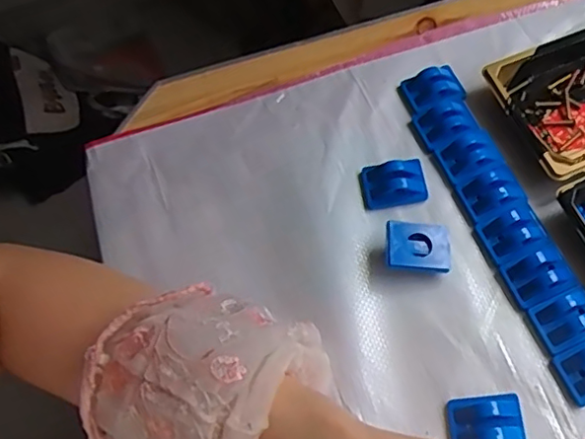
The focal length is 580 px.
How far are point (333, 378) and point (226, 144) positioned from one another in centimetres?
20.2

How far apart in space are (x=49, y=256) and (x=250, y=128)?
167 millimetres

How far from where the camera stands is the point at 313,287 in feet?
1.29

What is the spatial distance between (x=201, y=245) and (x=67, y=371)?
117mm

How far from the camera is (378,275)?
390 mm

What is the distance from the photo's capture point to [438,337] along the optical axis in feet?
1.20

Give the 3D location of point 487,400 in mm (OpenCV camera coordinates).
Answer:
(118, 110, 335)

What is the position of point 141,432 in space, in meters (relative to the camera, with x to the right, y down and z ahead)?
(-0.073, 0.106, 0.304)

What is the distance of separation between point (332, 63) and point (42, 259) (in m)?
0.26

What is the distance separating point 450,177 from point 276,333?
0.18 metres

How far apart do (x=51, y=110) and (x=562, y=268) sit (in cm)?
131.2

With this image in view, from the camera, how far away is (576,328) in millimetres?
341

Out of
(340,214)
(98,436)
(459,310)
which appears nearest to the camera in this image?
(98,436)

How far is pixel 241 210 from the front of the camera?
0.43 metres

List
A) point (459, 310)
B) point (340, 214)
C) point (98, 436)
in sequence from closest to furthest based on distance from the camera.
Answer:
point (98, 436), point (459, 310), point (340, 214)

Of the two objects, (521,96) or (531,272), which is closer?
(531,272)

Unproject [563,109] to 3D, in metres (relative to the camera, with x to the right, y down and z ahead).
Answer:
(0.212, -0.087, 0.429)

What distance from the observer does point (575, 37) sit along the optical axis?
44.3 cm

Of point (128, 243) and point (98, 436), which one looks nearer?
point (98, 436)

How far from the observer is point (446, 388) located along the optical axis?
0.35m

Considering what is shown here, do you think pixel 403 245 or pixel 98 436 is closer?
pixel 98 436

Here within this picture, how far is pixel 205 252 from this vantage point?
0.42 metres

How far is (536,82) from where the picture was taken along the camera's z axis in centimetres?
44.4
